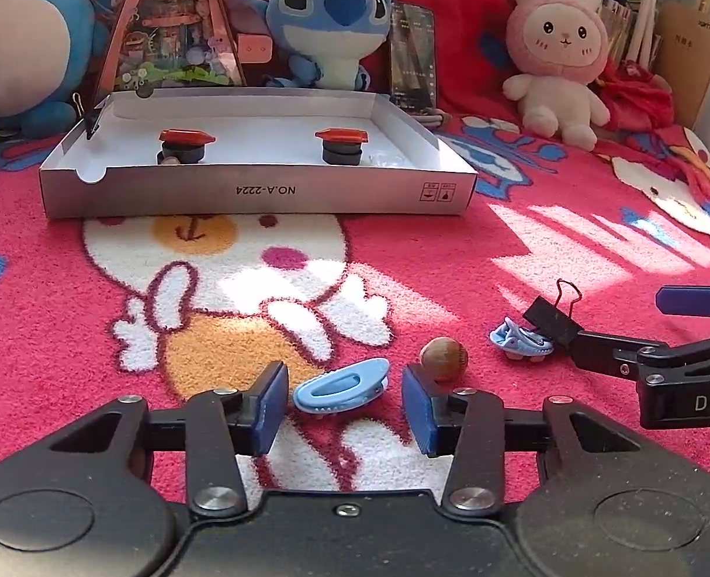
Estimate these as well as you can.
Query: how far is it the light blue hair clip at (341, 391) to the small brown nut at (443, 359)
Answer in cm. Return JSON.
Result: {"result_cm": 4.9}
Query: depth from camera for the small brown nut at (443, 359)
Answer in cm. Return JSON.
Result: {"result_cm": 18.5}
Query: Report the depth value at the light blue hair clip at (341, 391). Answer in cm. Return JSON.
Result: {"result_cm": 16.3}
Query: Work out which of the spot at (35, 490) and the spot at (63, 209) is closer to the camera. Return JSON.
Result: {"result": "spot at (35, 490)"}
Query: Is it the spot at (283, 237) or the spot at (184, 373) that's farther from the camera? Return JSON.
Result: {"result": "spot at (283, 237)"}
